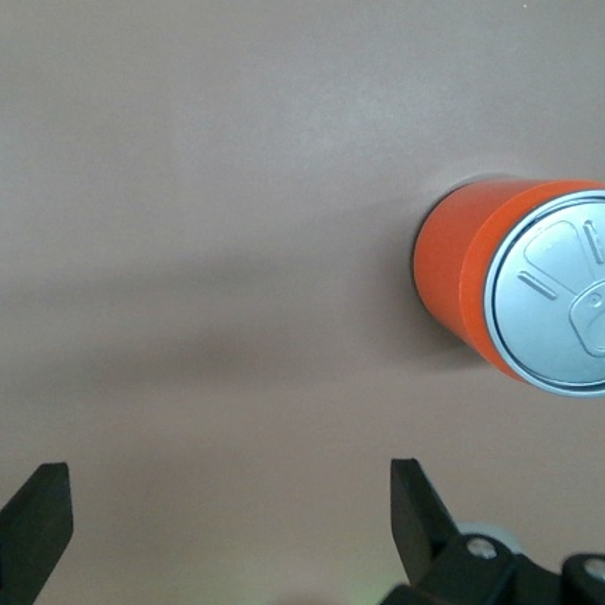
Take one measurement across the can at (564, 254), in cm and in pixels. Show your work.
Real span ≈ 16.4 cm
Endpoints: (518, 377), (592, 181)
Apparent span = √((592 − 518)² + (377 − 181)²) = 210 px
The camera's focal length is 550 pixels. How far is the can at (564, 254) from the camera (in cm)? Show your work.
Distance from the camera = focal length × real span / apparent span = 550 × 16.4 / 210 = 43.0 cm
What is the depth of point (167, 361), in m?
0.658
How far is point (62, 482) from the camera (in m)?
0.144
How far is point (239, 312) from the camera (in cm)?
64.5
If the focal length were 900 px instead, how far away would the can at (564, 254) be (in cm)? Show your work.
Distance from the camera = focal length × real span / apparent span = 900 × 16.4 / 210 = 70.3 cm
